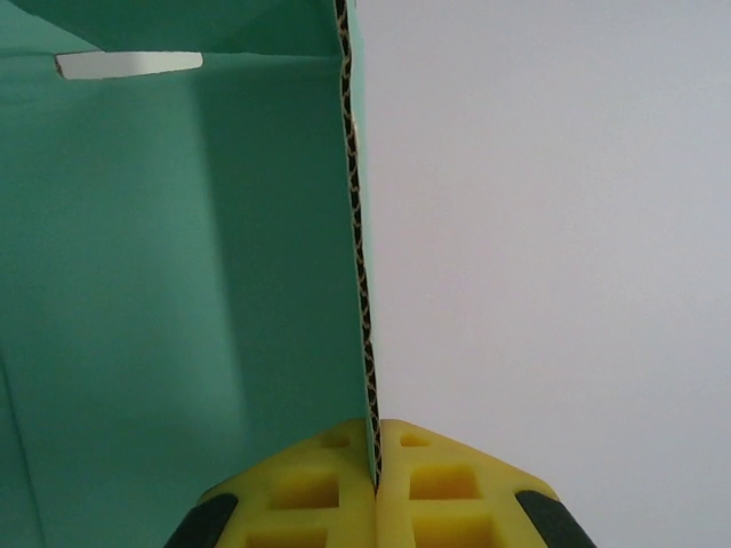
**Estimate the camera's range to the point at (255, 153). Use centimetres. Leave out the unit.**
10.7

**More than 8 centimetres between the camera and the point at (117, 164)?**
Yes

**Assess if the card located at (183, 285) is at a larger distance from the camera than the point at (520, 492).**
Yes

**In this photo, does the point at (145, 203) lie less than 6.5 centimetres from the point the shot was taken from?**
No

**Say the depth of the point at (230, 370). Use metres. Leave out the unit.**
0.118

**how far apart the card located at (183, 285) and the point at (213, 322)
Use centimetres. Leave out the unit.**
1.2

